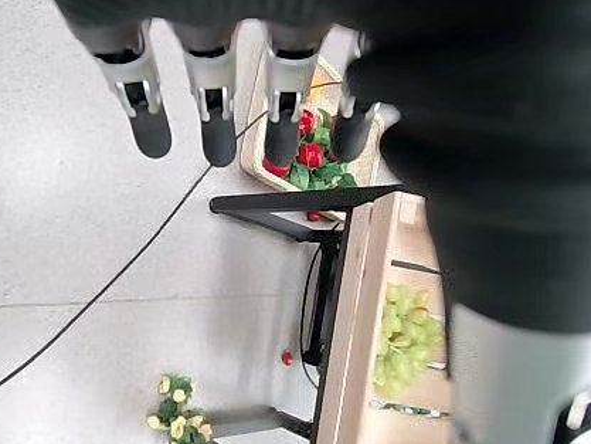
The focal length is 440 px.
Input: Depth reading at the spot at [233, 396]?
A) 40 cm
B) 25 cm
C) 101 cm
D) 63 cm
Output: C)
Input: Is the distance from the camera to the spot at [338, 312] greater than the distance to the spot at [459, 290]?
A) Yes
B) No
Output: A)
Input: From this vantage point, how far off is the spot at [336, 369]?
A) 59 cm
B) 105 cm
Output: A)
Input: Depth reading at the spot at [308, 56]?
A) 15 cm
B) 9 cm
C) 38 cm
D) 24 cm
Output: A)
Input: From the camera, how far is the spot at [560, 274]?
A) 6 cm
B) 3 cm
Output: A)
